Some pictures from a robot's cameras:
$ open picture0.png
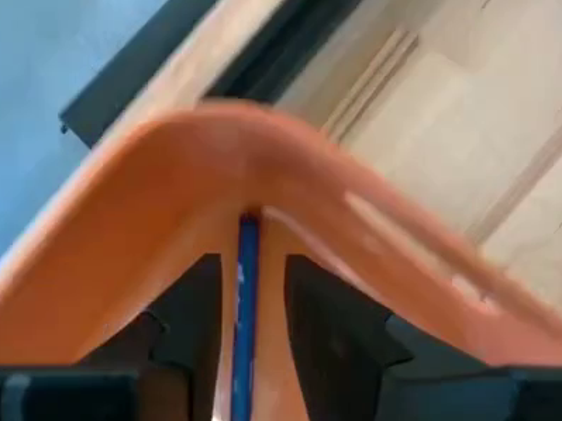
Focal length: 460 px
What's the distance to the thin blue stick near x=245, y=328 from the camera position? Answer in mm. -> The thin blue stick near x=245, y=328 is at a depth of 174 mm.
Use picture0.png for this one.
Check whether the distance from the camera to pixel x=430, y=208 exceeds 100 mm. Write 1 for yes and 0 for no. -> 1
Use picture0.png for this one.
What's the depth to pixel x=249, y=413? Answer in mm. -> Pixel x=249, y=413 is at a depth of 178 mm.
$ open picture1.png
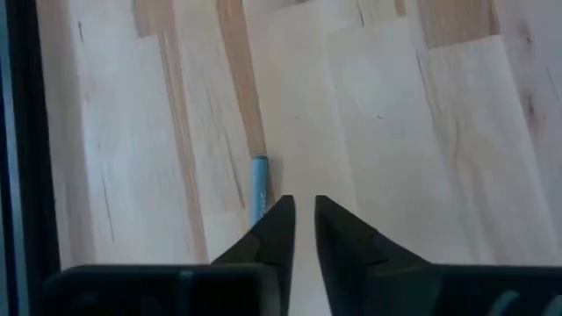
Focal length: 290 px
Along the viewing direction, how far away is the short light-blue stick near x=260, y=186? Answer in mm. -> The camera is separated from the short light-blue stick near x=260, y=186 by 158 mm.
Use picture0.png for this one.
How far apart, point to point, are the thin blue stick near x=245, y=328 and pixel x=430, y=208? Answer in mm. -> Straight-line distance, the thin blue stick near x=245, y=328 to pixel x=430, y=208: 85 mm.
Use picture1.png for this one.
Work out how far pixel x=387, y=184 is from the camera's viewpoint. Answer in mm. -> The z-distance from the camera to pixel x=387, y=184 is 151 mm.
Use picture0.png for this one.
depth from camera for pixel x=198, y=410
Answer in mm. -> The depth at pixel x=198, y=410 is 64 mm.
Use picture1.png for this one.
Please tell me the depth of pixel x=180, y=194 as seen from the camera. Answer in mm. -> The picture puts pixel x=180, y=194 at a depth of 167 mm.
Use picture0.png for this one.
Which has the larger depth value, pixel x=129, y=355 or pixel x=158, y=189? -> Of pixel x=129, y=355 and pixel x=158, y=189, the more remote from the camera is pixel x=158, y=189.
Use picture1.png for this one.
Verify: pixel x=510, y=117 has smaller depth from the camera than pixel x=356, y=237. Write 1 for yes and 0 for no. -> 0
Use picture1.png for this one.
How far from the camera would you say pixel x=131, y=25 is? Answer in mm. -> The picture puts pixel x=131, y=25 at a depth of 178 mm.
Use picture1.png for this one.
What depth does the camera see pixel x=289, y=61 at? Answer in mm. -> From the lens, pixel x=289, y=61 is about 162 mm away.
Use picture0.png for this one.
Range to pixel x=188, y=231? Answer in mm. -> Pixel x=188, y=231 has a depth from the camera of 171 mm.
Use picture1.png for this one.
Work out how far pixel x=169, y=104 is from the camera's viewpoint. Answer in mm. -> Relative to the camera, pixel x=169, y=104 sits at a depth of 171 mm.
